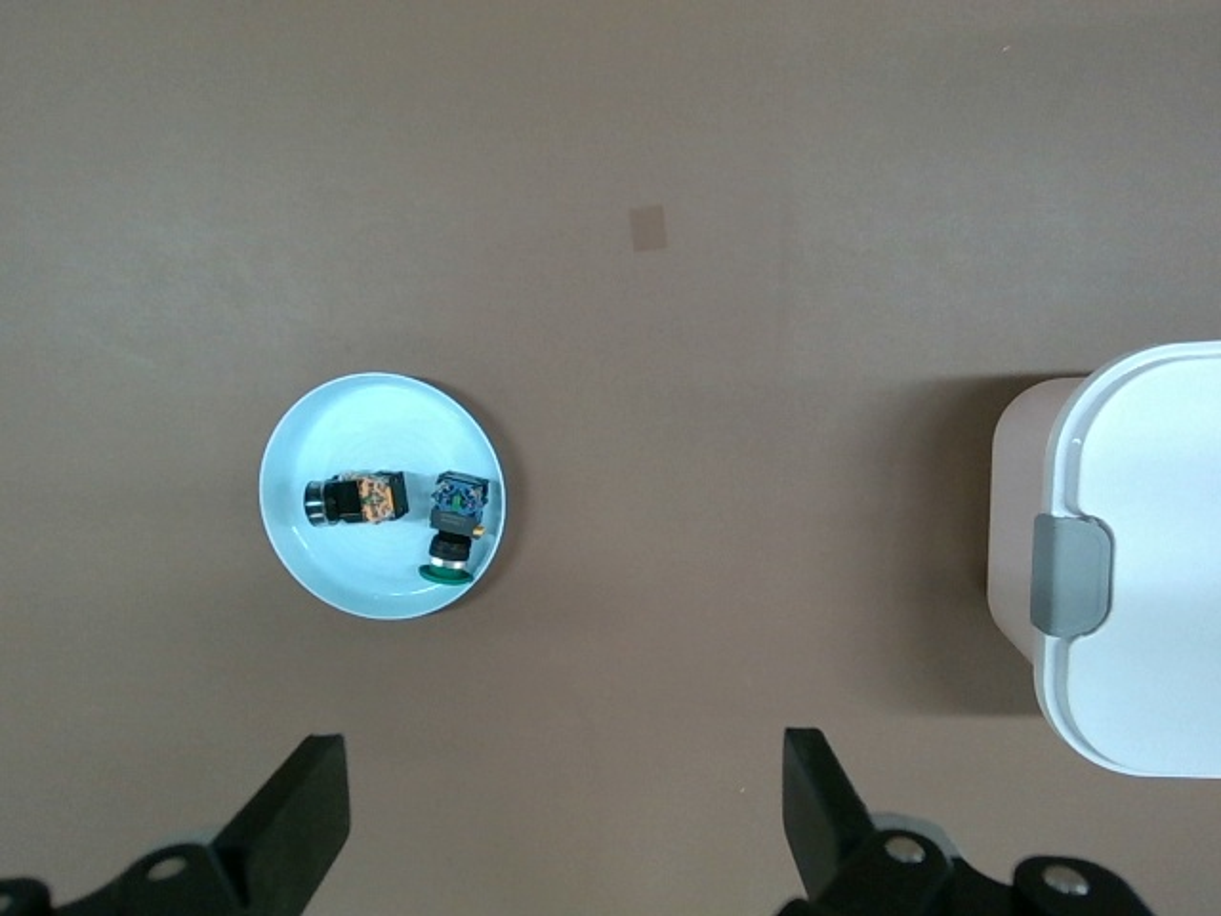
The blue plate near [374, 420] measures 0.184 m across.
